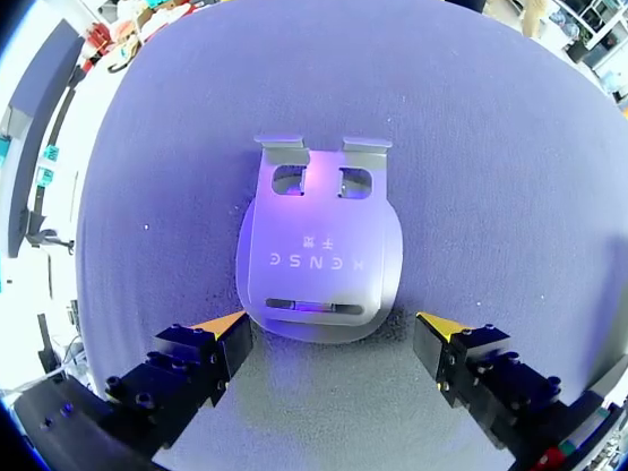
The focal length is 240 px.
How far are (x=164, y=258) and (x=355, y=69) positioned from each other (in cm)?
16.9

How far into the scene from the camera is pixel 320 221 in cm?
10.0

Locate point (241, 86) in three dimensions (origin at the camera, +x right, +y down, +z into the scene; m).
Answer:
(-0.050, -0.098, 0.132)

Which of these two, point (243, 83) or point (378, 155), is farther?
point (243, 83)

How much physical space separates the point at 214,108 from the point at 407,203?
0.439 ft

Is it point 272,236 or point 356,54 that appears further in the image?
point 356,54

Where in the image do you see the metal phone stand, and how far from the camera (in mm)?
(320, 248), 99 mm

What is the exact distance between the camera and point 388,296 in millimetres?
112

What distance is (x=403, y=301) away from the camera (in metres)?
0.112

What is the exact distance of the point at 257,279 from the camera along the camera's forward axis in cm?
10.1

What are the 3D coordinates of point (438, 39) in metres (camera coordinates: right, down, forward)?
(0.097, -0.161, 0.125)

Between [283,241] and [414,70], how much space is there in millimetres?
141

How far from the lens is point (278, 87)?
12.9cm

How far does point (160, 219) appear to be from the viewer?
0.127 m

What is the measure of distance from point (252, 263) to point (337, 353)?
0.206 ft

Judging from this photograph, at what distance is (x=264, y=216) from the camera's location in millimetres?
103

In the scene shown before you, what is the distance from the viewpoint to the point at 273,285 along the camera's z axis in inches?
3.92
